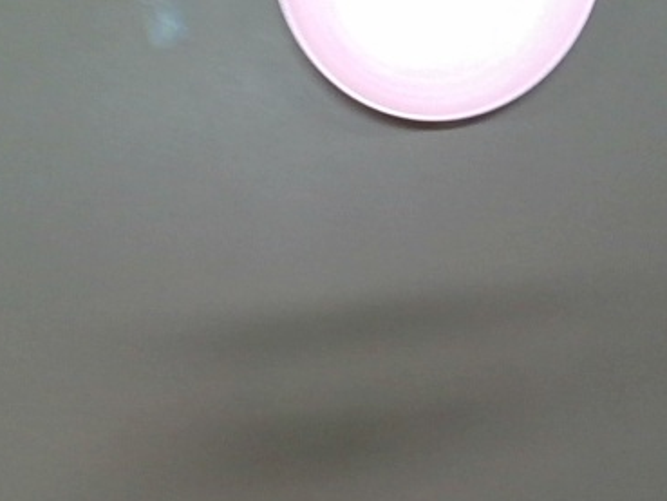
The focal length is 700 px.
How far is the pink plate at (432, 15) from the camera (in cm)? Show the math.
True span: about 18.3 cm
Edges: (286, 16), (586, 16)
Span in pixels = 586 - 286 = 300 px
Depth = focal length * true span / span in pixels = 700 * 18.3 / 300 = 42.7 cm
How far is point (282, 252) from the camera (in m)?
0.486
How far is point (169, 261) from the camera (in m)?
0.488
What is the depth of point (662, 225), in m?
0.478
